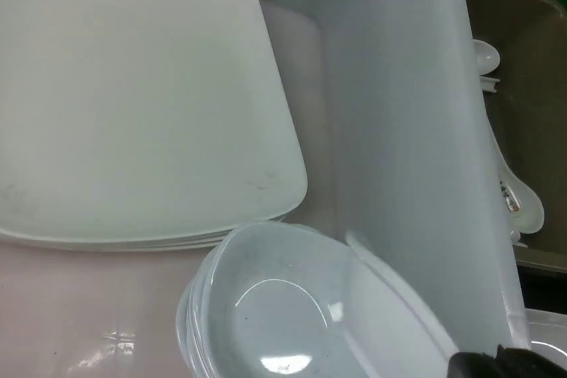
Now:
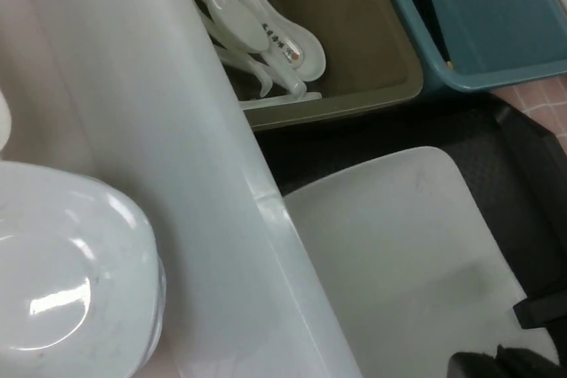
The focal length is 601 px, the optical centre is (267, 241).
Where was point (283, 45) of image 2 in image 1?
[508, 196]
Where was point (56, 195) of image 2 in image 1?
[328, 257]
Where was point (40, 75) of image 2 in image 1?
[316, 159]
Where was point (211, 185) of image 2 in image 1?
[463, 293]
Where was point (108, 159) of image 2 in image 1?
hidden
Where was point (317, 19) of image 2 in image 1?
[541, 183]
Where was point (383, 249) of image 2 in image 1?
out of view
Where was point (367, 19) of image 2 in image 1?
out of view
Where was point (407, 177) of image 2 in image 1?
out of view
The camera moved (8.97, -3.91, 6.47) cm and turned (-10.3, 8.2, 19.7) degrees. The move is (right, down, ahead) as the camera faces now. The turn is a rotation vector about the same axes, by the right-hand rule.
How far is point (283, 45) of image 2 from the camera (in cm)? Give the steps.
Match in image 1: (508, 196)
Lens distortion: small
Without the rotation = (508, 196) rotated by (10.3, -8.2, -19.7) degrees = (375, 26)
Parallax in x = 375 - 283 = 92 px
Pixels from centre = 375 - 267 = 108 px
Depth = (focal length * move right - pixels from centre * move ahead) / parallax = (601 * 8.97 - 108 * 6.47) / 92 = (5390.97 - 698.76) / 92 = 4692.21 / 92 = 51.0 cm
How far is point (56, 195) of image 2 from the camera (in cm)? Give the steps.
Match in image 1: (328, 257)
Lens distortion: small
Without the rotation = (328, 257) rotated by (10.3, -8.2, -19.7) degrees = (227, 143)
Parallax in x = 227 - 56 = 171 px
Pixels from centre = 227 - 267 = -40 px
Depth = (focal length * move right - pixels from centre * move ahead) / parallax = (601 * 8.97 - (-40) * 6.47) / 171 = (5390.97 - (-258.8)) / 171 = 5649.77 / 171 = 33.0 cm
